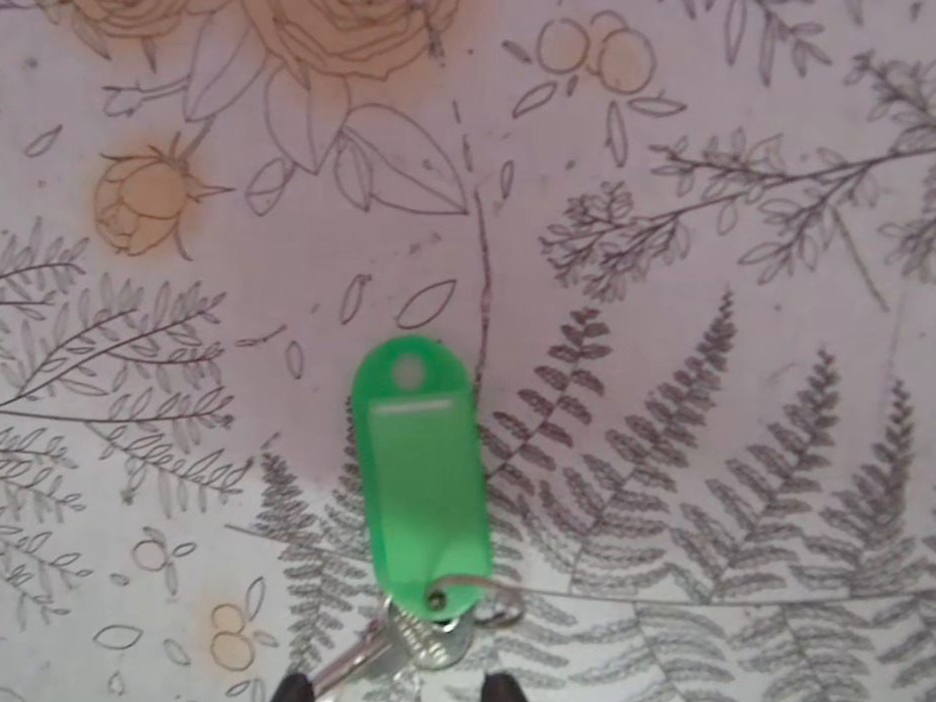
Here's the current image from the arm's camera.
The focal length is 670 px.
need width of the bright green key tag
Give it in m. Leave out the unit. 0.021
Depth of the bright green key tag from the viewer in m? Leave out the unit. 0.119
